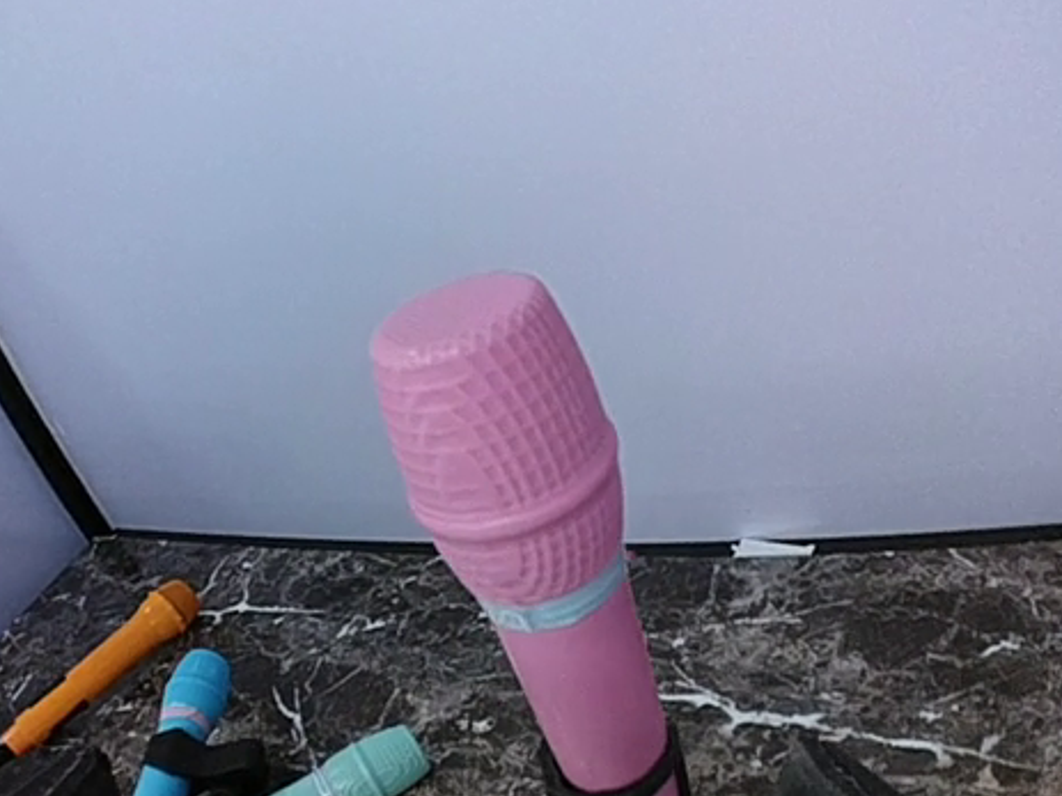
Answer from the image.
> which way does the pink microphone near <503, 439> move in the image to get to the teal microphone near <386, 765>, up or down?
Down.
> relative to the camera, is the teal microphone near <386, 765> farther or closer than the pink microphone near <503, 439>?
Farther.
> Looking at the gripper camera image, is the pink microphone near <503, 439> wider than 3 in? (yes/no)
No.
